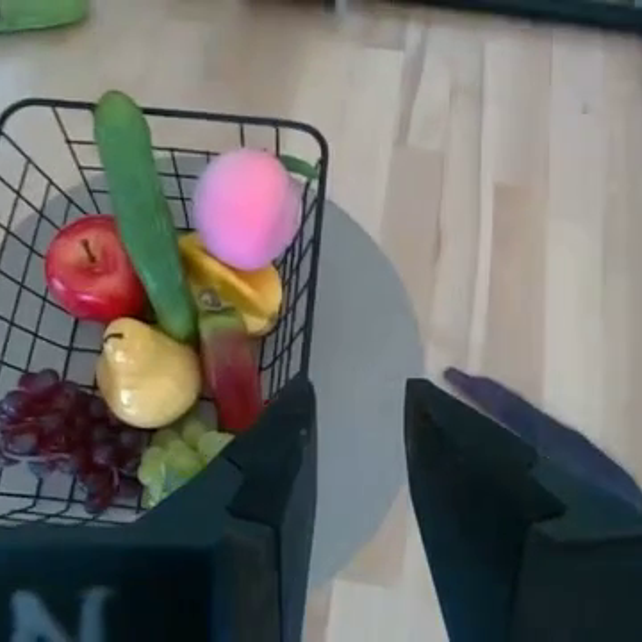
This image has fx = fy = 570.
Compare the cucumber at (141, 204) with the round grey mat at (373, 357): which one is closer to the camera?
cucumber
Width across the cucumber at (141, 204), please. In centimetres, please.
3.5
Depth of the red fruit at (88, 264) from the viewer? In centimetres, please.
40.7
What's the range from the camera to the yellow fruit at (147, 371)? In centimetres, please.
38.3
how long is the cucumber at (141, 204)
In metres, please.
0.166
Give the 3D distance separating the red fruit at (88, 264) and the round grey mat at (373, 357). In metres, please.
0.227
